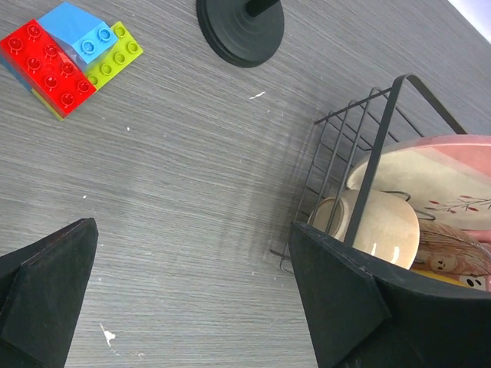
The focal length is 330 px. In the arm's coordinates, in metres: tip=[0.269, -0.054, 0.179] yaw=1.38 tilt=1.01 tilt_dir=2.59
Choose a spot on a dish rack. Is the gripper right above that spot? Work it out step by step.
Dish rack: pixel (338, 138)
Spot straight below the gripper: (101, 213)
Gap right in the picture ≈ 0.254 m
Gap up in the picture ≈ 0.083 m
Picture right, in the arm's axes = (cos(yaw), sin(yaw)) = (cos(1.38), sin(1.38)) = (0.190, 0.982)
Picture up, in the arm's axes = (-sin(yaw), cos(yaw)) = (-0.982, 0.190)
Move = gap right · picture right + gap up · picture up = 0.254 · (0.190, 0.982) + 0.083 · (-0.982, 0.190) = (-0.033, 0.265) m
Target = tip + move = (0.269, -0.054) + (-0.033, 0.265) = (0.236, 0.211) m
Distance to move = √((-0.033)² + 0.265²) = 0.267 m
Lined up (within 0.02 m)? 0.267 ≥ 0.02, so no
